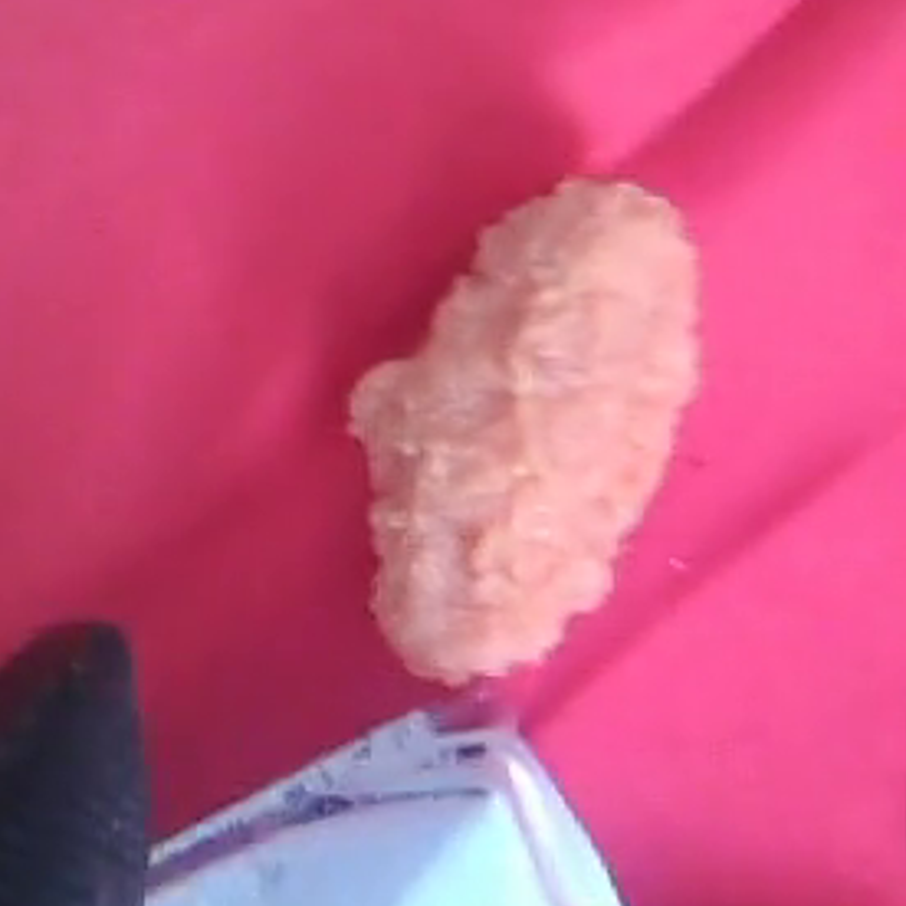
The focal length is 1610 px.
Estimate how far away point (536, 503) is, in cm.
21.4
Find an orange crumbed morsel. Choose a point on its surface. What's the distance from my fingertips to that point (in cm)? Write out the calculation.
Where the fingertips would meet: pixel (526, 734), depth ≈ 12.0 cm
Orange crumbed morsel: pixel (533, 431), depth ≈ 21.4 cm
Ahead = object depth - fingertip depth = 21.4 - 12.0 = 9.4 cm
Right of the fingertips ≈ 0.2 cm
Down from the fingertips ≈ -1.4 cm
Straight-line distance = sqrt(ahead^2 + right^2 + down^2) = sqrt(9.4^2 + 0.2^2 + (-1.4)^2) = 9.5 cm
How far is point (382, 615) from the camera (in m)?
0.226
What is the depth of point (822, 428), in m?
0.236
